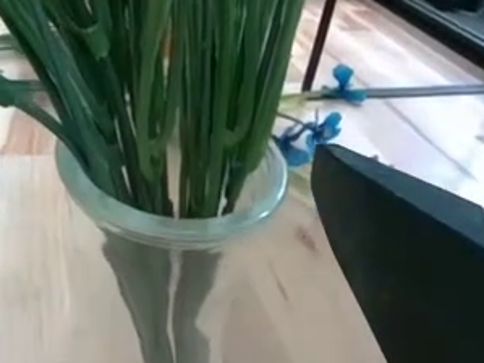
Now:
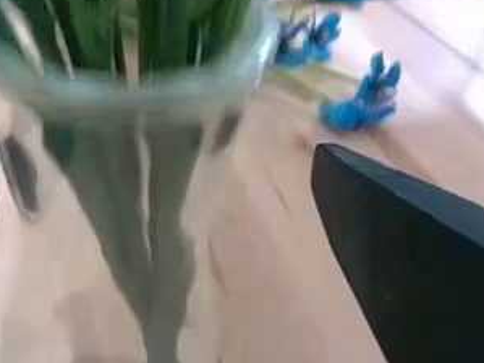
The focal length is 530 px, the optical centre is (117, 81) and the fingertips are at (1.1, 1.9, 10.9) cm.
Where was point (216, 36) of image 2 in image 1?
[243, 164]
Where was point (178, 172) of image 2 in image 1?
[202, 282]
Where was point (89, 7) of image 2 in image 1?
[148, 137]
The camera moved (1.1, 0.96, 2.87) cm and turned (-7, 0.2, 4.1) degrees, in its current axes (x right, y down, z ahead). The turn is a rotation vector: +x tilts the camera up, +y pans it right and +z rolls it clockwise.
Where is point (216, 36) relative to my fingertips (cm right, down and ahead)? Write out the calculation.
Same point in image 1: (243, 164)
Lens distortion: small
Without the rotation = (243, 164) rotated by (7, -0.2, -4.1) degrees = (243, 90)
Disparity in y = 90 − 36 = 54 px
Pixels from centre = 90 − 81 = 9 px
Depth = (focal length × move down − pixels from centre × move ahead) ÷ disparity = (530 × 0.96 − 9 × 2.87) ÷ 54 = (508.8 − 25.83) ÷ 54 = 482.97 ÷ 54 = 8.9 cm
Right of the camera = (x − centre x) × depth ÷ focal length = (216 − 117) × 8.9 ÷ 530 = 1.7 cm
Down from the camera = (y − centre y) × depth ÷ focal length = (36 − 81) × 8.9 ÷ 530 = -0.8 cm
Offset = (right, down, depth) − fingertips = (1.7, -0.8, 8.9) − (1.1, 1.9, 10.9) = (0.6, -2.7, -2.0) cm
Between the fingers? no
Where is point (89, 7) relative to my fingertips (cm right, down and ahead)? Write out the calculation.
Same point in image 1: (148, 137)
Lens distortion: small
Without the rotation = (148, 137) rotated by (7, -0.2, -4.1) degrees = (148, 70)
Disparity in y = 70 − 7 = 63 px
Pixels from centre = 70 − 81 = -11 px
Depth = (focal length × move down − pixels from centre × move ahead) ÷ disparity = (530 × 0.96 − (-11) × 2.87) ÷ 63 = (508.8 − (-31.57)) ÷ 63 = 540.37 ÷ 63 = 8.6 cm
Right of the camera = (x − centre x) × depth ÷ focal length = (89 − 117) × 8.6 ÷ 530 = -0.5 cm
Down from the camera = (y − centre y) × depth ÷ focal length = (7 − 81) × 8.6 ÷ 530 = -1.2 cm
Offset = (right, down, depth) − fingertips = (-0.5, -1.2, 8.6) − (1.1, 1.9, 10.9) = (-1.6, -3.1, -2.3) cm
Between the fingers? no
